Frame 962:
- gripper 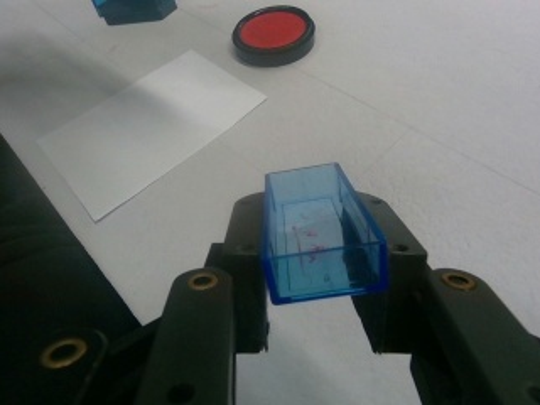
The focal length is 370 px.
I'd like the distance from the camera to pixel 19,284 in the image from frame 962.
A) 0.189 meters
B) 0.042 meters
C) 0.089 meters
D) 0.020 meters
A) 0.189 meters

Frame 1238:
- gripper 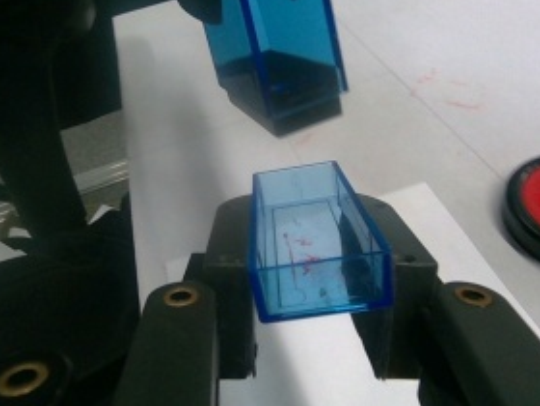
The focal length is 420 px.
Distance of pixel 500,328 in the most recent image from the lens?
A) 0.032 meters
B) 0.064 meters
B) 0.064 meters

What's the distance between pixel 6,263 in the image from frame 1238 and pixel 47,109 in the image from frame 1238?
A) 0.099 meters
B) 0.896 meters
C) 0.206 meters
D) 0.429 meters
C) 0.206 meters

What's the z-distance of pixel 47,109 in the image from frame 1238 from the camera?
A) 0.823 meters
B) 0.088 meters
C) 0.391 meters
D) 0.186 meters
C) 0.391 meters

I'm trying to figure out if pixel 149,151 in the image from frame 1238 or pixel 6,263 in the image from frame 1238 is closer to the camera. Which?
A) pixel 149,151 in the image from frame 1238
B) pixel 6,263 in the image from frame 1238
B) pixel 6,263 in the image from frame 1238

